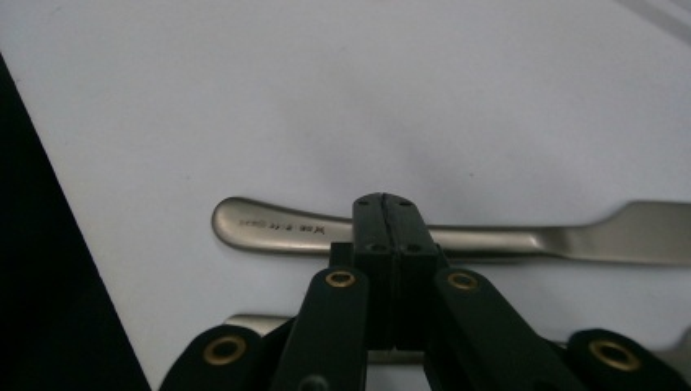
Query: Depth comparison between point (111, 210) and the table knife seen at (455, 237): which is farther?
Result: point (111, 210)
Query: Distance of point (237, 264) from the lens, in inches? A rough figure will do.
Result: about 5 in
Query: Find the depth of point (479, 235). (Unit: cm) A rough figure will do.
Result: about 10 cm
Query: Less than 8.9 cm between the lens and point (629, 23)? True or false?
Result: false
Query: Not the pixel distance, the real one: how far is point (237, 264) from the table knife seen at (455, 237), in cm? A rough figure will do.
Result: about 7 cm
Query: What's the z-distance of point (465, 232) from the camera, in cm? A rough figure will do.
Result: about 10 cm
